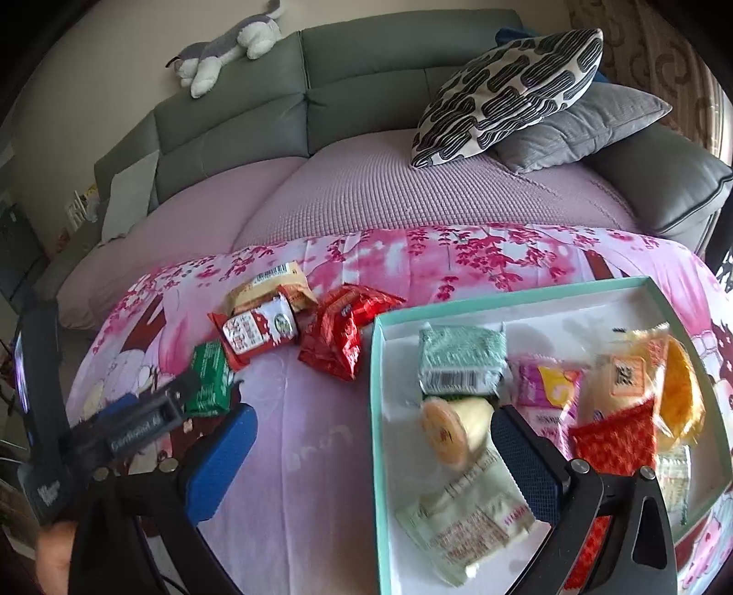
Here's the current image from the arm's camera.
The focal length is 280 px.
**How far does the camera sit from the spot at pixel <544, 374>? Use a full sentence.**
In this image, the depth of the spot at pixel <544, 374> is roughly 148 mm.

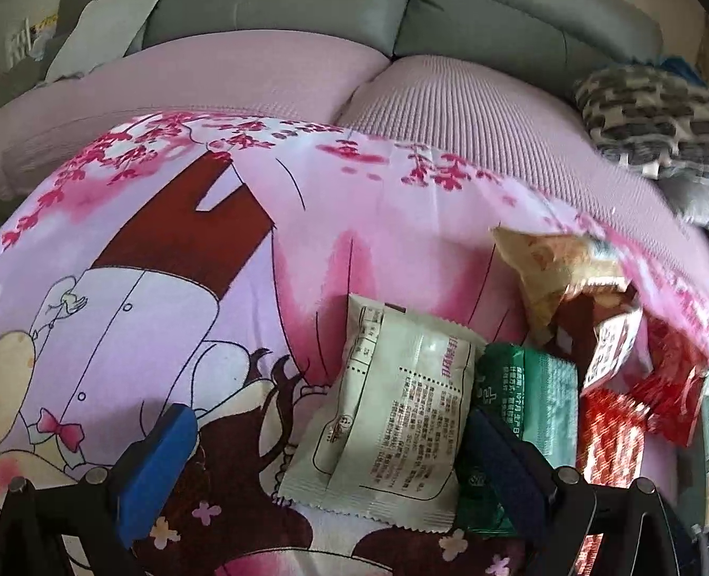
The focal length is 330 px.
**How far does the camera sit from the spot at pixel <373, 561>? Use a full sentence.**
In this image, the depth of the spot at pixel <373, 561> is roughly 84 mm.

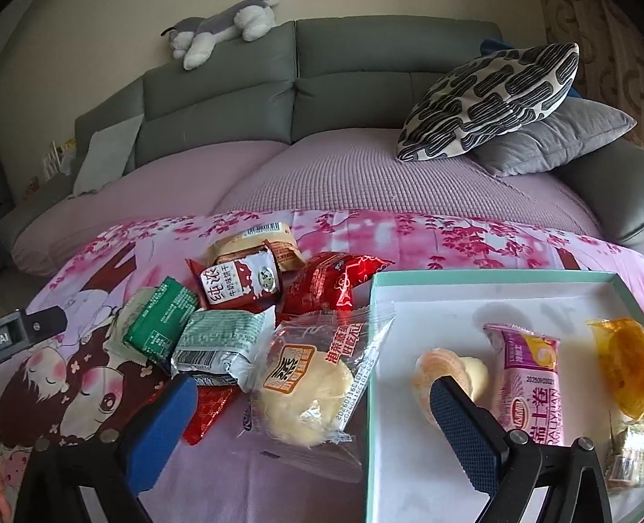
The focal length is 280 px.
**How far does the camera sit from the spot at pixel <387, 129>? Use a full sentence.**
In this image, the depth of the spot at pixel <387, 129> is roughly 731 mm.

